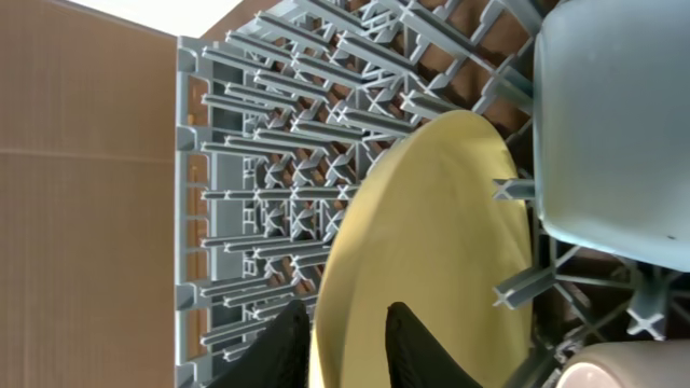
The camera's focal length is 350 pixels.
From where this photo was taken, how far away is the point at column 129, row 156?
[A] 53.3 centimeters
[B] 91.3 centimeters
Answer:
A
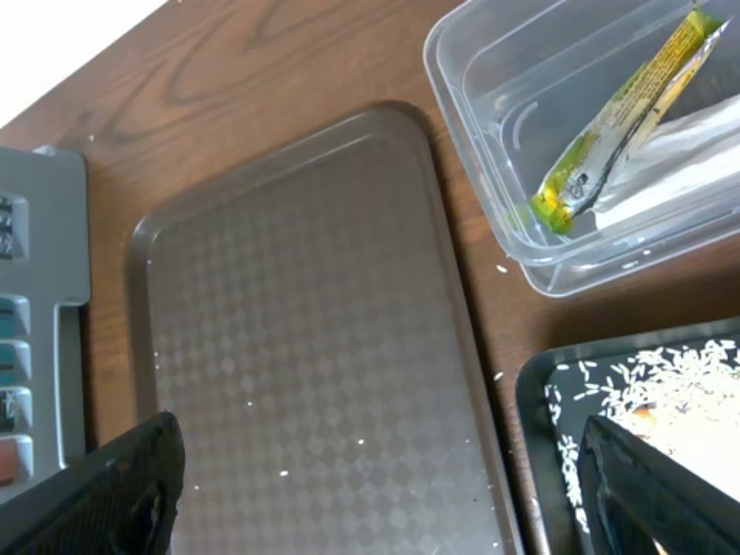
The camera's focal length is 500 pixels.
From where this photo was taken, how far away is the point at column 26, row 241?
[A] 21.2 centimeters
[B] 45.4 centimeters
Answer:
B
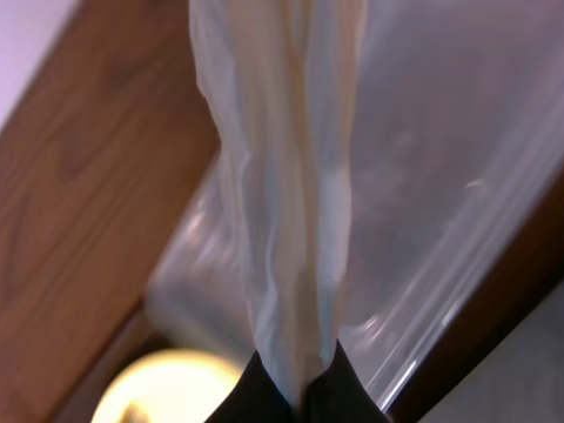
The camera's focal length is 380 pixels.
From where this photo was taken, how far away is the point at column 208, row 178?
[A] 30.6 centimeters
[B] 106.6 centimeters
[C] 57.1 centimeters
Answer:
A
